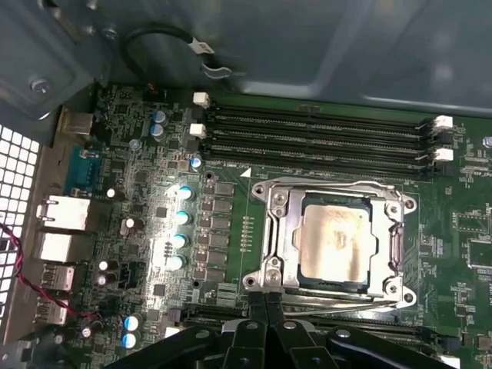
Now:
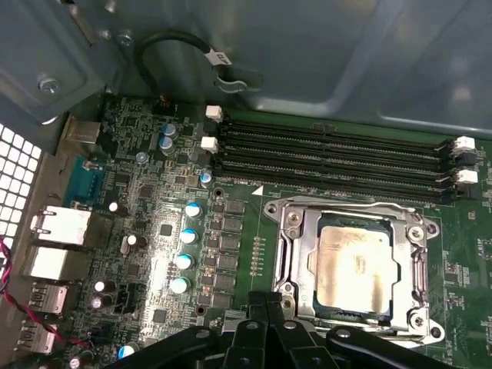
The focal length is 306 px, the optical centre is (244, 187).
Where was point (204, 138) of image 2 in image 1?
[192, 125]
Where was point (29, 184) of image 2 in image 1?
[31, 176]
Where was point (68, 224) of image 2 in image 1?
[70, 211]
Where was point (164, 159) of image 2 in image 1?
[156, 145]
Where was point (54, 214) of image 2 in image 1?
[57, 202]
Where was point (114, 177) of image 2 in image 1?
[111, 164]
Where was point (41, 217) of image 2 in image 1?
[44, 206]
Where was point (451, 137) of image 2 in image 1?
[432, 115]
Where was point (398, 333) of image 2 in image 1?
[374, 299]
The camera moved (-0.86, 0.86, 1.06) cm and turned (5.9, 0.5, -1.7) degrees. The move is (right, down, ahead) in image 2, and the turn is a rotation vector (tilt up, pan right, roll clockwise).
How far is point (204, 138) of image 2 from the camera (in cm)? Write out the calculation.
In image 1: (192, 125)
Lens distortion: small
Corrected for the turn = (192, 125) rotated by (-5.9, -0.5, 1.7) degrees = (191, 156)
Disparity in y = 156 − 138 = 18 px
Pixels from centre = 156 − 187 = -31 px
Depth = (focal length × move down − pixels from centre × move ahead) ÷ disparity = (306 × 0.86 − (-31) × 1.06) ÷ 18 = (263.16 − (-32.86)) ÷ 18 = 296.02 ÷ 18 = 16.4 cm
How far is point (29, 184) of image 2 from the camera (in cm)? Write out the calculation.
In image 1: (31, 176)
Lens distortion: small
Corrected for the turn = (31, 176) rotated by (-5.9, -0.5, 1.7) degrees = (27, 201)
Disparity in y = 201 − 184 = 17 px
Pixels from centre = 201 − 187 = 14 px
Depth = (focal length × move down − pixels from centre × move ahead) ÷ disparity = (306 × 0.86 − 14 × 1.06) ÷ 17 = (263.16 − 14.84) ÷ 17 = 248.32 ÷ 17 = 14.6 cm
